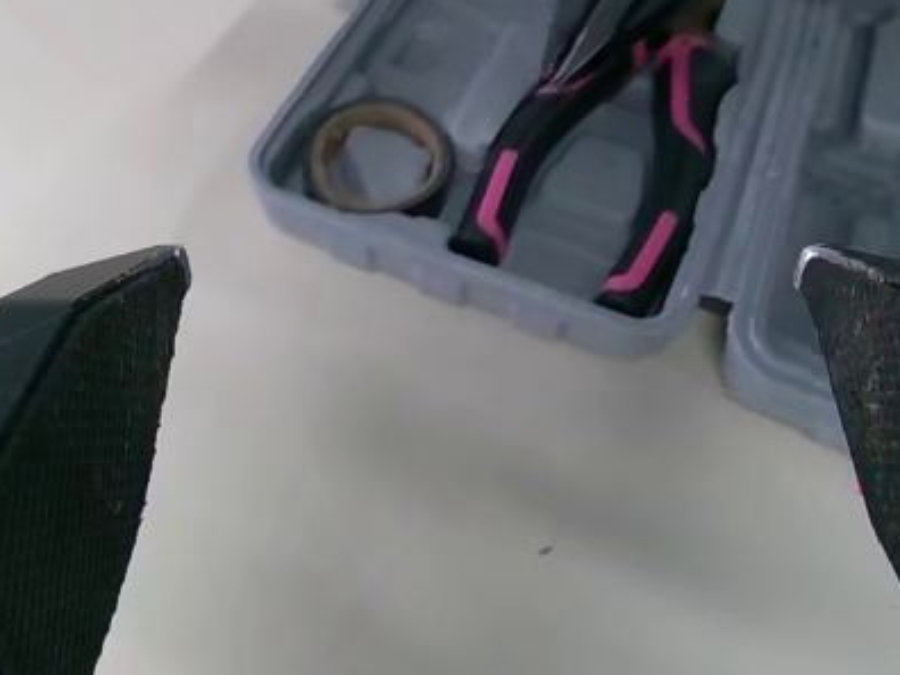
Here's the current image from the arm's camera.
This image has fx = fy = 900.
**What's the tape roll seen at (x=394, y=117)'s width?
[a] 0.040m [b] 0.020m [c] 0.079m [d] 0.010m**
a

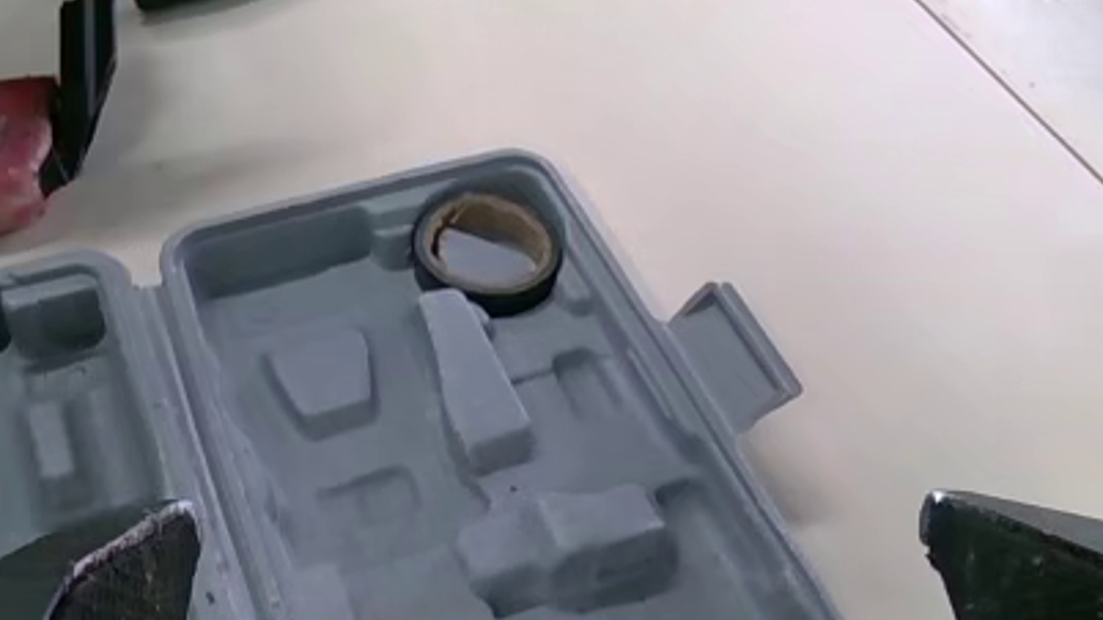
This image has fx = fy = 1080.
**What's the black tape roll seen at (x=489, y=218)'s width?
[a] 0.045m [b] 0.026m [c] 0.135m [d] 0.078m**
a

